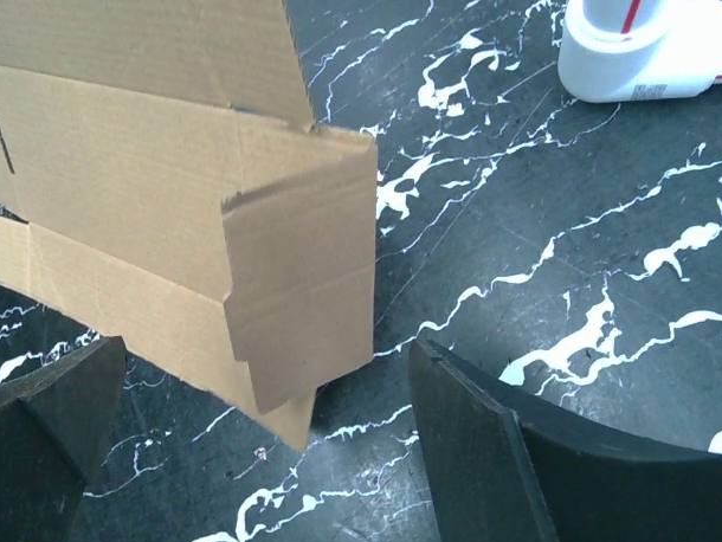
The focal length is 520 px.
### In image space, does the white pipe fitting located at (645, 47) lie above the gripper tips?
Yes.

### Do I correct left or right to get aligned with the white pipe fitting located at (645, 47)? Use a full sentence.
Measured against the claw, the white pipe fitting located at (645, 47) lies right.

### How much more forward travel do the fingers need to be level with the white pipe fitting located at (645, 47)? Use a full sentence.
The gripper's remaining advance to be level with the white pipe fitting located at (645, 47) is 8.7 cm.

